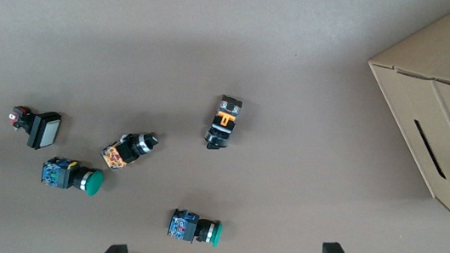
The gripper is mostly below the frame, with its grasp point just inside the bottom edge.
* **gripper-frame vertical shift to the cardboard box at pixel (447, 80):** up by 0.087 meters
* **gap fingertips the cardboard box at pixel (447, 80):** 0.221 meters
